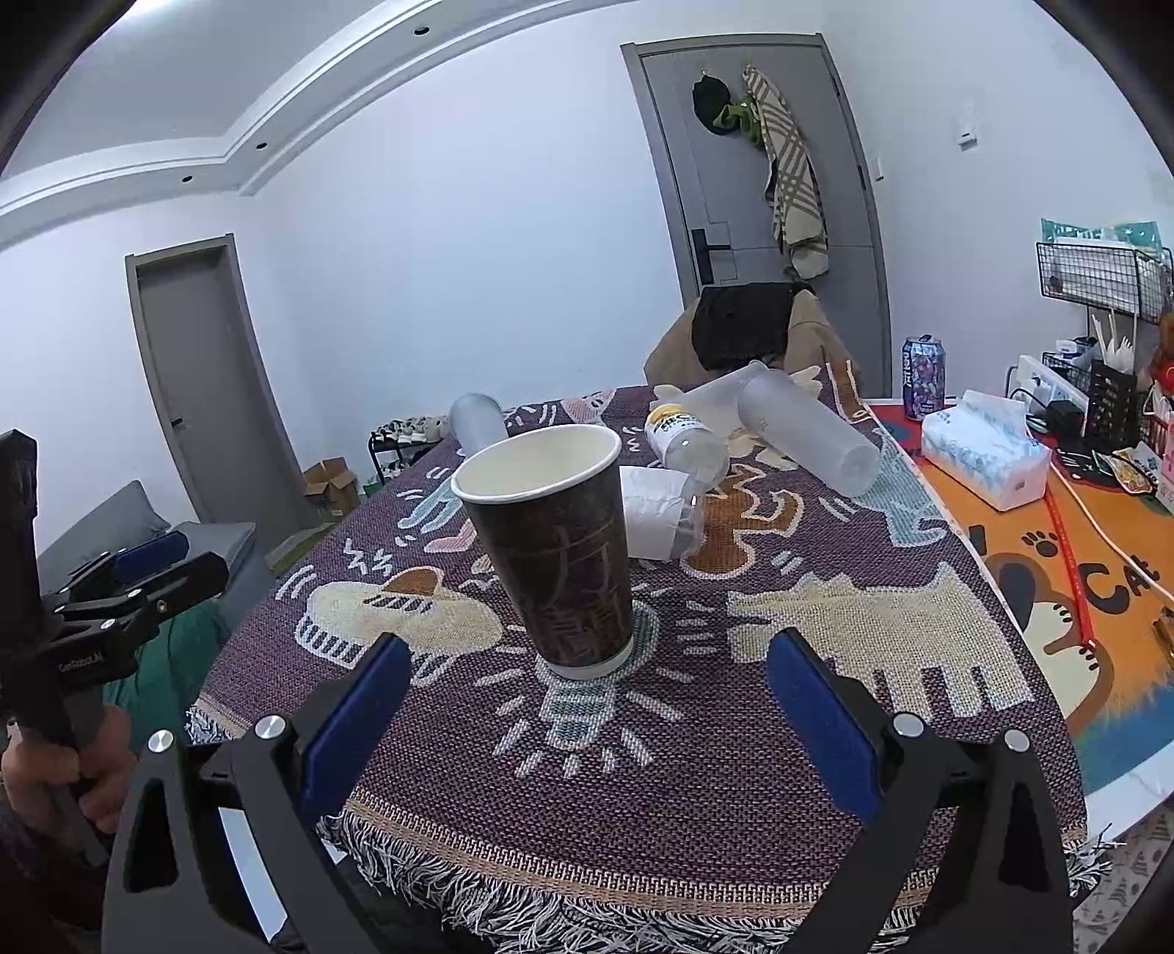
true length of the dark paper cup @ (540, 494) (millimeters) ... 141
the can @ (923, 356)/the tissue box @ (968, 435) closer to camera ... tissue box
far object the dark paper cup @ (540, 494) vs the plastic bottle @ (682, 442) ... plastic bottle
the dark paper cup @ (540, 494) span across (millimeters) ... 69
